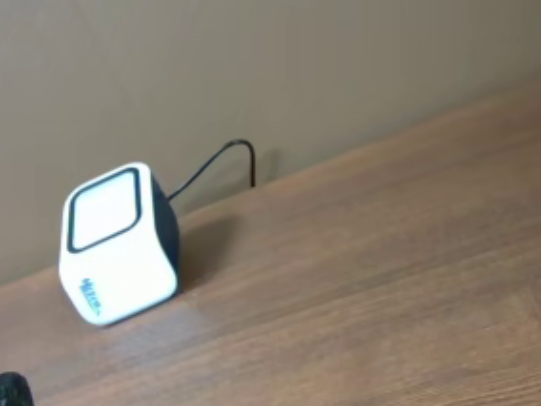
Operator: Find the true width of the rounded white scanner. (Unit: cm) Digits only.
Robot: 10.2
Operator: Distance of the rounded white scanner from the lens (cm)? Digits only.
Robot: 52.0
